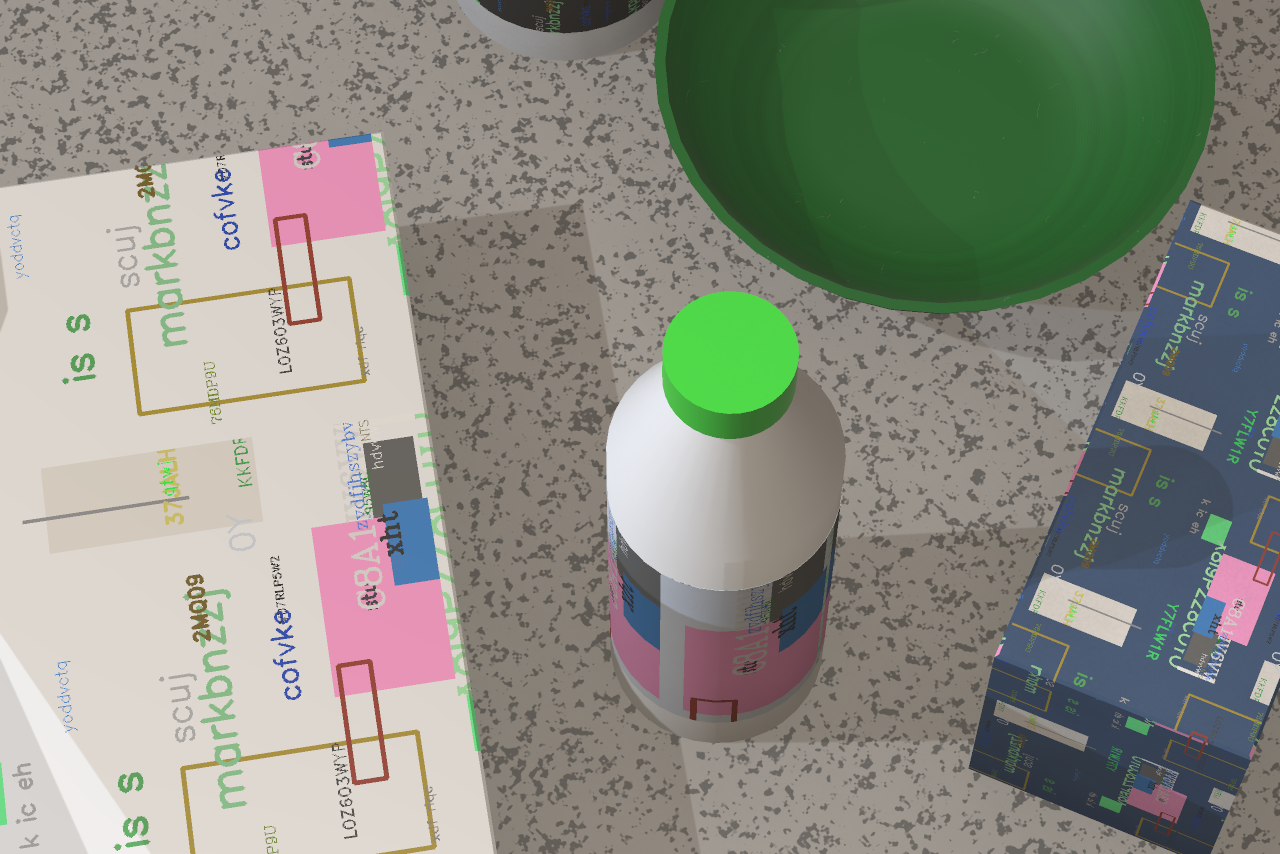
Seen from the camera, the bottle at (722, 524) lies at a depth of 841 mm.
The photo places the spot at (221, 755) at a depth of 898 mm.
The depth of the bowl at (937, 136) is 1028 mm.
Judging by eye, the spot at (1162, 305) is 921 mm from the camera.
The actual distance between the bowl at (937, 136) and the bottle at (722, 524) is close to 223 mm.
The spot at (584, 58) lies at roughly 1043 mm from the camera.
